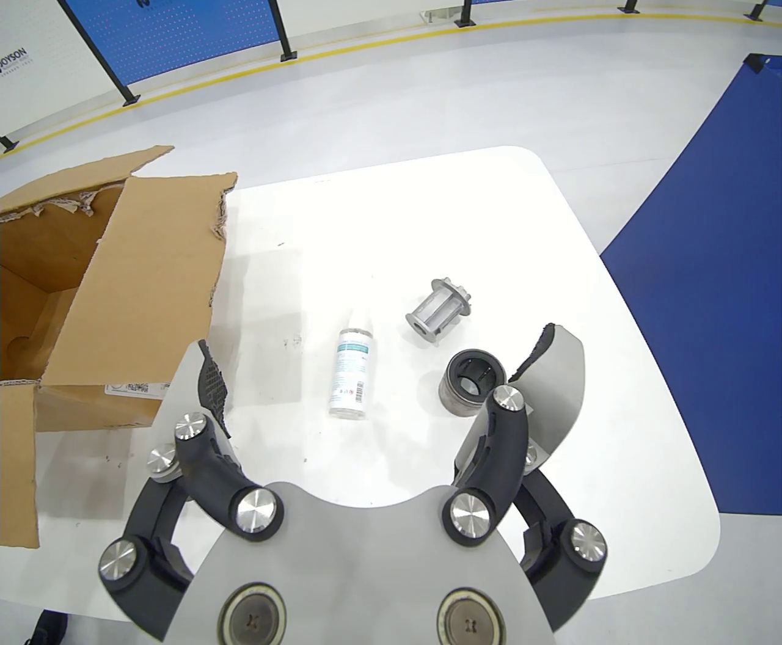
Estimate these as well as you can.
- grip width for the white bottle: 0.043 m
- direct distance the dark cylinder seen at (470,382)–the open cardboard box seen at (123,287): 0.320 m
- viewer distance to the dark cylinder: 0.282 m
